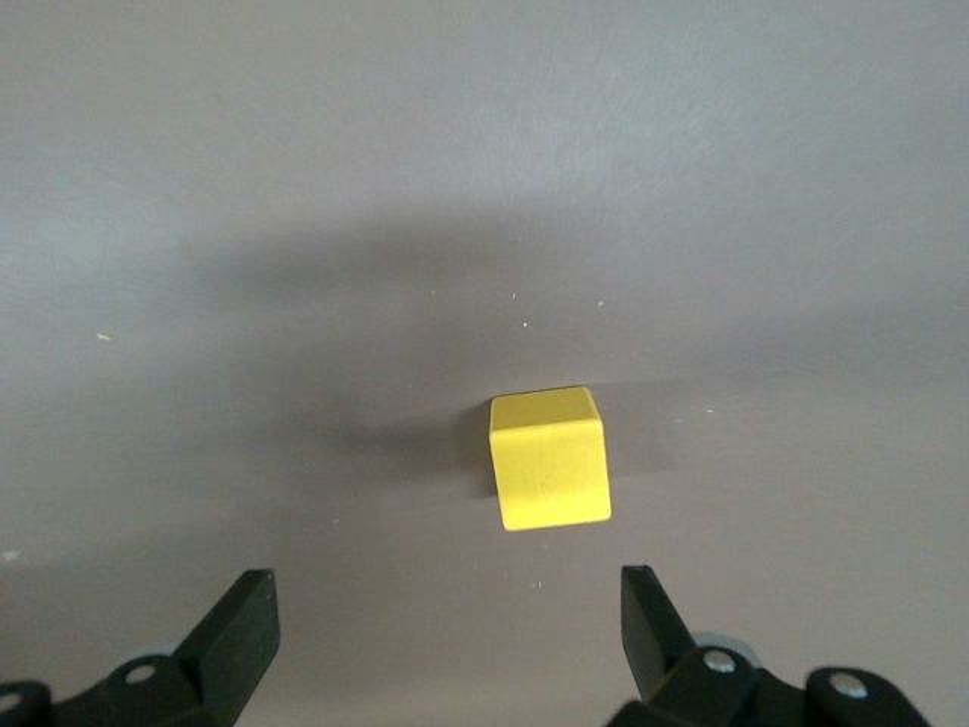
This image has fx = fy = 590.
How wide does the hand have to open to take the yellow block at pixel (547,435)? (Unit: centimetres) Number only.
4.9

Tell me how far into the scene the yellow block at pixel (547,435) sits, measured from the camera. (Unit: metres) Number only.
0.256

